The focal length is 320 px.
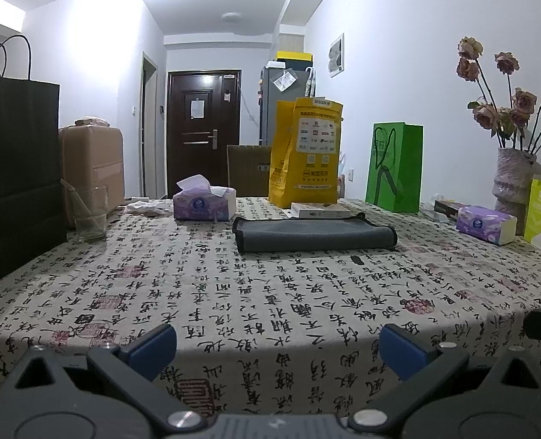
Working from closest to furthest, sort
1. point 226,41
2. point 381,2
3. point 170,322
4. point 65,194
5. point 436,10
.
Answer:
point 170,322
point 65,194
point 436,10
point 381,2
point 226,41

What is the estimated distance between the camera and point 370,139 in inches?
77.77

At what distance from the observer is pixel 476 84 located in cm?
94.5

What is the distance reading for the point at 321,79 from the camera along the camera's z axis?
299.0 cm

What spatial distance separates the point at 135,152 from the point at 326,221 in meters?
3.297

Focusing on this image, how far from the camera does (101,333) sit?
273mm

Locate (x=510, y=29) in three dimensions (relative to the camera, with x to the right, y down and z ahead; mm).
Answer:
(795, -674, 700)

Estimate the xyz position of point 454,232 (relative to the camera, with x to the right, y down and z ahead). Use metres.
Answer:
(0.456, 0.023, 0.698)

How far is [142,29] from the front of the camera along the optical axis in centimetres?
309.7

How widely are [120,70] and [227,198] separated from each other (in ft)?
9.142

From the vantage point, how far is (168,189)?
4.882 meters

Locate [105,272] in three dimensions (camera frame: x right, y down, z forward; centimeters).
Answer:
(-24.3, 7.3, 41.8)

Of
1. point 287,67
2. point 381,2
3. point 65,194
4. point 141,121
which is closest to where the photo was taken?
point 65,194

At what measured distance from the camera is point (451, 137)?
1143 mm

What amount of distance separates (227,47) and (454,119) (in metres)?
4.373

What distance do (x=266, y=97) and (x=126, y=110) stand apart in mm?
1498

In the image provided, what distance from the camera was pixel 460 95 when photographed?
3.453 ft

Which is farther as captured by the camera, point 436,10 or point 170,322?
point 436,10

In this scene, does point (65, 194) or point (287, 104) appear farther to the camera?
point (287, 104)

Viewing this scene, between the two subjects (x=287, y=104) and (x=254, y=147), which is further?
(x=254, y=147)

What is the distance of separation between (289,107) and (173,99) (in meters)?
4.465

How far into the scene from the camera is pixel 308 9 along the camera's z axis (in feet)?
10.157

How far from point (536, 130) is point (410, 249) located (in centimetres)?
62.8
